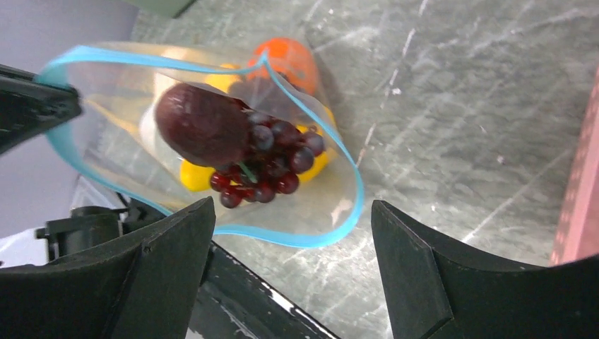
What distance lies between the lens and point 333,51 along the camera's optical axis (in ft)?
1.131

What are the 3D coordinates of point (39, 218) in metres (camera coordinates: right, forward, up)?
(-0.511, 0.583, -0.097)

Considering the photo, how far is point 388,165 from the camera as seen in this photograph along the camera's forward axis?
304 millimetres

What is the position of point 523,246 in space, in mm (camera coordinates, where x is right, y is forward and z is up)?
(175, 244, -63)

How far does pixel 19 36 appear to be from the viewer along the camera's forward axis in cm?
45.9

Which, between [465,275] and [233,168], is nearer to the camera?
[465,275]

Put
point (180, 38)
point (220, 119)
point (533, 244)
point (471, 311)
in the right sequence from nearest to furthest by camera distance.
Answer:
point (471, 311) < point (220, 119) < point (533, 244) < point (180, 38)

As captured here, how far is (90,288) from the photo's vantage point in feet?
0.208

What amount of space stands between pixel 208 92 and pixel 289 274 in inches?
9.25

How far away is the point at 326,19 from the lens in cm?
35.2

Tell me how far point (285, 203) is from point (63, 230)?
9.62 inches

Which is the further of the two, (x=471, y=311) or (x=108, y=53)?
(x=108, y=53)

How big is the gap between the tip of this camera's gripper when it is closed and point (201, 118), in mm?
86

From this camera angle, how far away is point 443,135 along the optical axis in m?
0.280

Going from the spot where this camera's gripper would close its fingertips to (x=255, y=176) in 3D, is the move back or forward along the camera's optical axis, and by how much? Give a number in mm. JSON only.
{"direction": "forward", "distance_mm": 89}

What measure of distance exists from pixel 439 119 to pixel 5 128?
299 mm

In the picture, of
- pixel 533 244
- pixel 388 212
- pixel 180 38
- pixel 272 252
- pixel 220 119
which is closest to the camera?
pixel 388 212

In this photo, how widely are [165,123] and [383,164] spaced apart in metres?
0.203

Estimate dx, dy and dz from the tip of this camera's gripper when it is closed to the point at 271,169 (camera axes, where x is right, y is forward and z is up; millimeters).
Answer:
(-21, 96, 17)

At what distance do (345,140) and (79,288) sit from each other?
287mm

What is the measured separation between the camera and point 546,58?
0.245 m

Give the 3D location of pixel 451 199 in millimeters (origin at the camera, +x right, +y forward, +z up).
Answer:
(131, 273, -28)

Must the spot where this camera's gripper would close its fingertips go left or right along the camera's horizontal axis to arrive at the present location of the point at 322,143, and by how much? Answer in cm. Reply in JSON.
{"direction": "right", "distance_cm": 2.0}

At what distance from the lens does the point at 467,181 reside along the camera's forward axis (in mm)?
267

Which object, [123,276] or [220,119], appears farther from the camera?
[220,119]

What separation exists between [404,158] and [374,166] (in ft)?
0.099

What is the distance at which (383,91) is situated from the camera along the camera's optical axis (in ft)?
1.023
